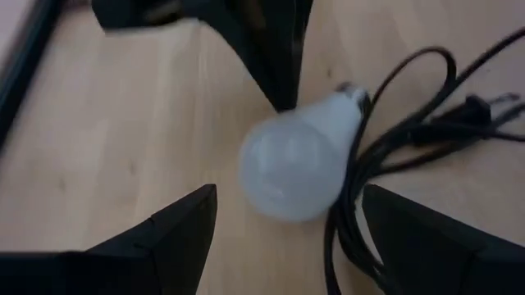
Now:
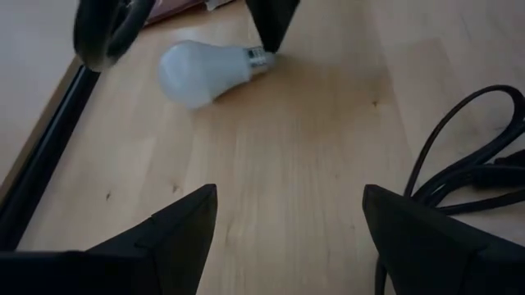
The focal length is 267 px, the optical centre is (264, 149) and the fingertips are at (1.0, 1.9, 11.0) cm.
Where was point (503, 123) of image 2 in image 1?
[437, 85]
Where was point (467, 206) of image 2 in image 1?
[411, 162]
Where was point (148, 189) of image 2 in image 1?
[105, 176]
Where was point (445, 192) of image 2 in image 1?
[387, 150]
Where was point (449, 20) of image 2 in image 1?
out of view
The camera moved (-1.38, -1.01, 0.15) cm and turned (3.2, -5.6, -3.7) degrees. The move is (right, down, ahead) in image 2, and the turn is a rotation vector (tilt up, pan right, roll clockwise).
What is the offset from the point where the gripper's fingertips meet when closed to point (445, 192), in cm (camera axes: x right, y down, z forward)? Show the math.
Same point in image 1: (387, 150)
Lens distortion: small
Without the rotation = (387, 150) rotated by (-3.2, 5.6, 3.7) degrees = (420, 175)
Parallax in x = 420 − 445 = -25 px
Pixels from centre = 420 − 264 = 156 px
Depth = (focal length × move right − pixels from centre × move ahead) ÷ parallax = (267 × (-1.38) − 156 × 0.15) ÷ (-25) = (-368.46 − 23.4) ÷ (-25) = -391.86 ÷ (-25) = 15.7 cm
Right of the camera = (x − centre x) × depth ÷ focal length = (445 − 264) × 15.7 ÷ 267 = 10.6 cm
Down from the camera = (y − centre y) × depth ÷ focal length = (192 − 149) × 15.7 ÷ 267 = 2.5 cm
Offset = (right, down, depth) − fingertips = (10.6, 2.5, 15.7) − (1.0, 1.9, 11.0) = (9.6, 0.6, 4.7) cm
If I closed now, would that point be between the fingertips? no
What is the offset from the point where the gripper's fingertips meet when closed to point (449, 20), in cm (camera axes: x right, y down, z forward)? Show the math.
Same point in image 1: out of view, so can't triangulate
Depth by eye ≈ 22.4 cm
Right of the camera ≈ 15.8 cm
Down from the camera ≈ -11.0 cm
Offset = (right, down, depth) − fingertips = (15.8, -11.0, 22.4) − (1.0, 1.9, 11.0) = (14.8, -12.9, 11.4) cm
If I closed now, would that point be between the fingertips? no
